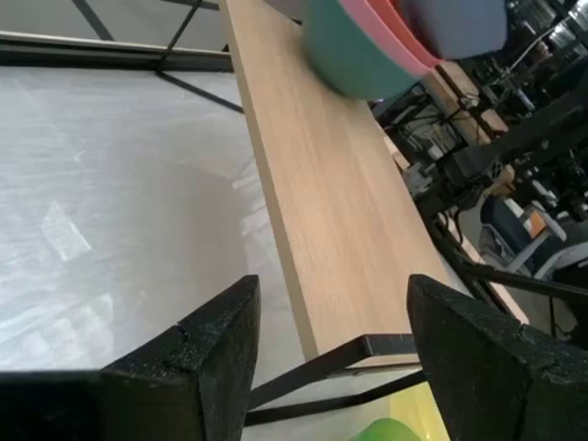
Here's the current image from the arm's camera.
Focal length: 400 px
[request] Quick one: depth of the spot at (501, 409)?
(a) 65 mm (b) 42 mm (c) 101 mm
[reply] a
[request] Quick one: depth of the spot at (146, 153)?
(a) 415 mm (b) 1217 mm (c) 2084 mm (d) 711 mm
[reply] a
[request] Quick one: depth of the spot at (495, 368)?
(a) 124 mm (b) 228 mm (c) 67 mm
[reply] c
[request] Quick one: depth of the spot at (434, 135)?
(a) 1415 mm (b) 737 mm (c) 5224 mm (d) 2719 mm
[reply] d
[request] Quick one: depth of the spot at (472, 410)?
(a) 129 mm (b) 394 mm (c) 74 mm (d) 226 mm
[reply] c
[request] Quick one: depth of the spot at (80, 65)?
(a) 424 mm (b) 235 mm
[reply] a
